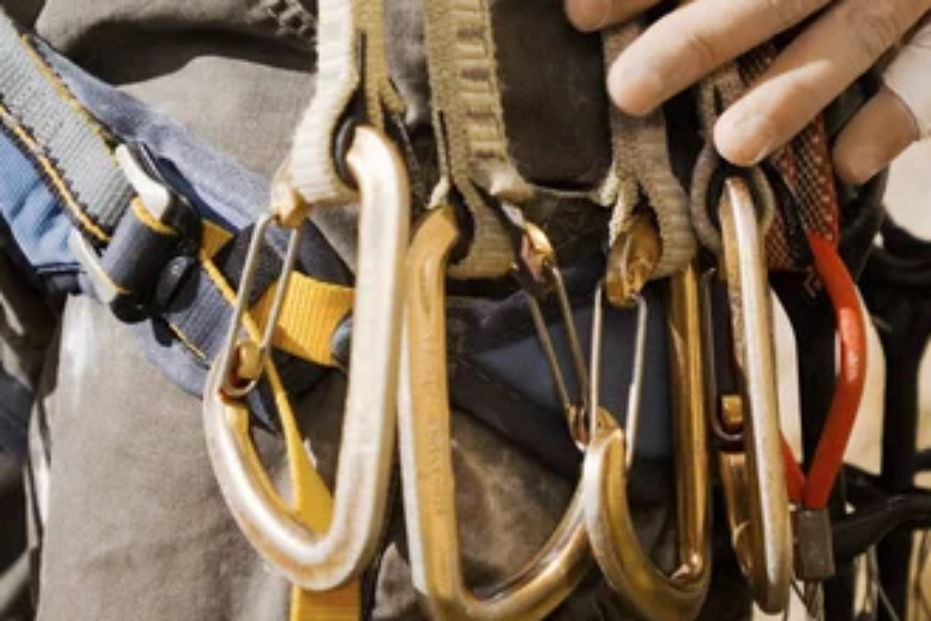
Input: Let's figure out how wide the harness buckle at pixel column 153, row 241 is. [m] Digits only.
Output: 0.036
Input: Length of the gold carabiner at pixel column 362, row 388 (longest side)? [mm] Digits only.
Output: 89
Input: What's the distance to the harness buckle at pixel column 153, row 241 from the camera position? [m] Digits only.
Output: 0.578
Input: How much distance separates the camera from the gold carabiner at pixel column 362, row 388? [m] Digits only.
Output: 0.521
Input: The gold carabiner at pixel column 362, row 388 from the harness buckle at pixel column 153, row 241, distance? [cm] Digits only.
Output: 7.9
